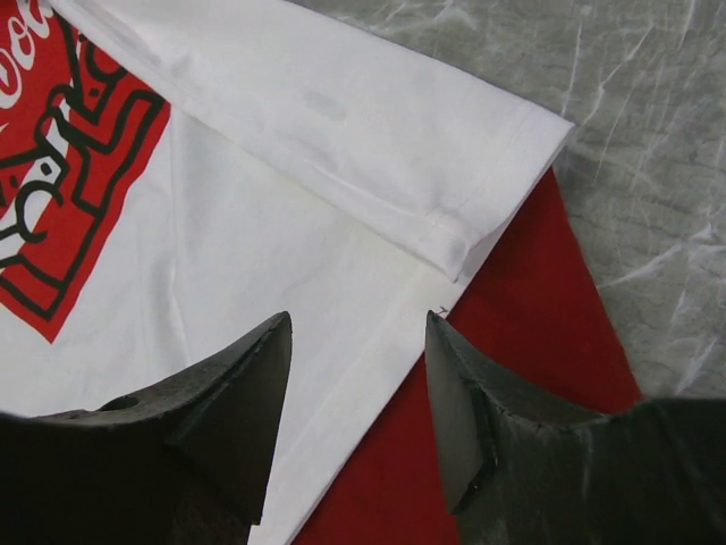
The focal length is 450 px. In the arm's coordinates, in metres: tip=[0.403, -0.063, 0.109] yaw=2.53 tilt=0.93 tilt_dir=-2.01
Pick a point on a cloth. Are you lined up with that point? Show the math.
Cloth: at (319, 173)
Where the gripper would land if lowered straight down: (398, 312)
Gap right in the picture: about -0.041 m
Gap up in the picture: about 0.072 m
Picture right, in the arm's axes = (cos(yaw), sin(yaw)) = (cos(2.53), sin(2.53)) = (-0.819, 0.574)
Picture up, in the arm's axes = (-sin(yaw), cos(yaw)) = (-0.574, -0.819)
Move = gap right * picture right + gap up * picture up = -0.041 * (-0.819, 0.574) + 0.072 * (-0.574, -0.819) = (-0.008, -0.083) m
Target = tip + move = (0.403, -0.063) + (-0.008, -0.083) = (0.395, -0.146) m
Length of the move = sqrt((-0.008)^2 + (-0.083)^2) = 0.083 m
Lined up (within 0.02 m)? 0.083 >= 0.02, so no
